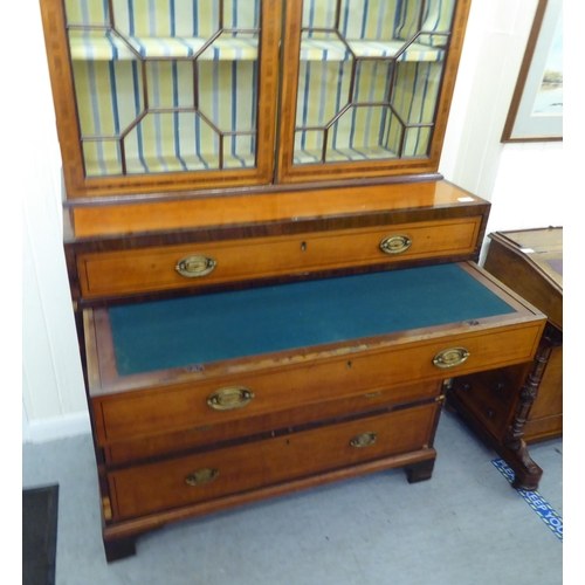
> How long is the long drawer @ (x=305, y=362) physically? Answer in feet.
3.2
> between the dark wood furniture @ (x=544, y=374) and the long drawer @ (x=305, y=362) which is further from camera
dark wood furniture
